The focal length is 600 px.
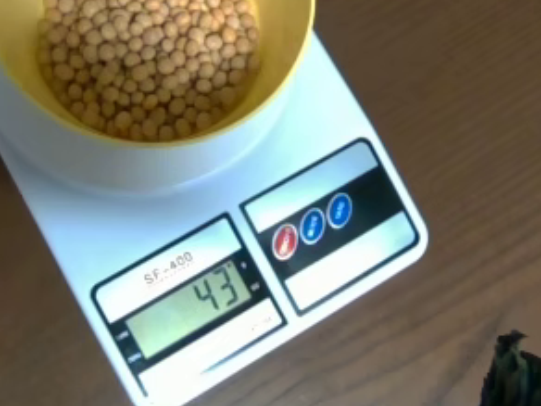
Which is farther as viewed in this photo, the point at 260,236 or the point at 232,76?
the point at 260,236

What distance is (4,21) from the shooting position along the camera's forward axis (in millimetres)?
205

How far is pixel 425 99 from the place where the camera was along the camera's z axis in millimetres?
313

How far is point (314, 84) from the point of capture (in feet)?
0.911

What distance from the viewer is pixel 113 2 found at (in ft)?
0.786

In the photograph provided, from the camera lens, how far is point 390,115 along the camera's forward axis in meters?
0.307

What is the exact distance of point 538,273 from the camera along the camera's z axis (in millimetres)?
310

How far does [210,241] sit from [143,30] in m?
0.092

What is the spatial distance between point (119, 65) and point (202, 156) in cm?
4.9

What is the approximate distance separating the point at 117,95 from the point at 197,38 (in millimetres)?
41

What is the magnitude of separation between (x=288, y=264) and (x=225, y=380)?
0.060 m

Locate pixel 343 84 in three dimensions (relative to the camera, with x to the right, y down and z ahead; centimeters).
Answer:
(3.3, -5.5, 28.2)

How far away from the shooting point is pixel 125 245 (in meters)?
0.249

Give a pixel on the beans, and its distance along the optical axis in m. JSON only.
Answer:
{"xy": [145, 60], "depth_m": 0.236}

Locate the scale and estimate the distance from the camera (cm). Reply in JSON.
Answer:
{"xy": [62, 240], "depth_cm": 24.3}

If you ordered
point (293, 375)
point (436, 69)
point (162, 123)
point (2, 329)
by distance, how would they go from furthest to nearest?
point (436, 69), point (293, 375), point (2, 329), point (162, 123)

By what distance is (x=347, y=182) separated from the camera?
27.6 centimetres

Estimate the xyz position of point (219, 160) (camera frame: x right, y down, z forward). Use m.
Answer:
(-0.022, -0.018, 0.247)

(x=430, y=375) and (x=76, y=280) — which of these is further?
(x=430, y=375)
